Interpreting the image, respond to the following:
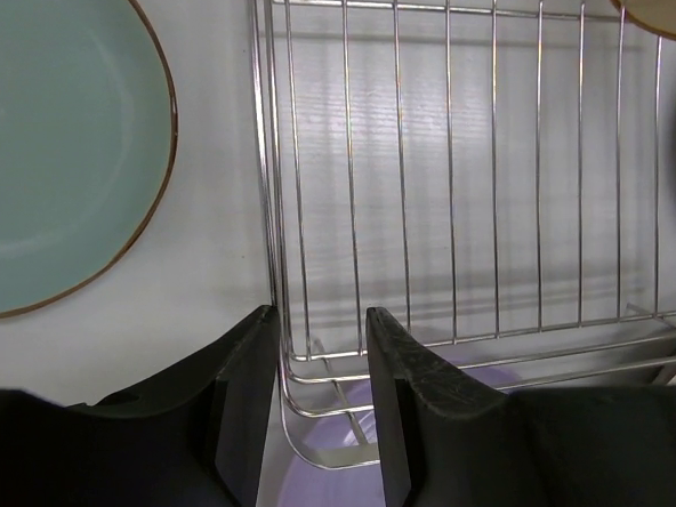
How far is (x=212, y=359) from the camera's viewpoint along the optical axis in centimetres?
9.6

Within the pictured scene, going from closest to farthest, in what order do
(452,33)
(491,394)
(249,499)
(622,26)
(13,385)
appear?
(491,394) → (249,499) → (13,385) → (452,33) → (622,26)

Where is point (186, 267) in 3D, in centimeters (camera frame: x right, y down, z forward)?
(-8.5, 0.8, 24.9)

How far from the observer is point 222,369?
0.090m

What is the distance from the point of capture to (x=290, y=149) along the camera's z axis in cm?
25.9

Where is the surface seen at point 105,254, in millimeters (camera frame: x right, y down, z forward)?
(-120, 0, 229)

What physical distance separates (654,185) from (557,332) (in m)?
0.126

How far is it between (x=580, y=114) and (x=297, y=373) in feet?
0.819

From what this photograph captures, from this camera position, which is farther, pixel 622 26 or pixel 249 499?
pixel 622 26

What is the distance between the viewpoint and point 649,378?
31.8 cm

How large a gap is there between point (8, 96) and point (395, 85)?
0.207 metres

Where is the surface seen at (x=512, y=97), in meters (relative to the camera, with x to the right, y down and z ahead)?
(0.112, -0.100, 0.288)

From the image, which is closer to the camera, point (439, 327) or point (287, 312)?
point (287, 312)

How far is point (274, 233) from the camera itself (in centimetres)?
25.9

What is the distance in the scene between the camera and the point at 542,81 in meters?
0.293

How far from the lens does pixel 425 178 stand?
27.8cm

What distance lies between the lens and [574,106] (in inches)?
11.79

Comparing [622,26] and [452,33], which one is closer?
[452,33]

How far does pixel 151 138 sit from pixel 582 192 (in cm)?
27.4

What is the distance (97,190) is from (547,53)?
0.286 metres

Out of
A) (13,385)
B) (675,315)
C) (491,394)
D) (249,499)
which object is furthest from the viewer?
(675,315)

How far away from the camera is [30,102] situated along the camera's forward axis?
0.740 feet

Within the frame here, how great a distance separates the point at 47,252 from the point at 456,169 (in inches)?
9.30
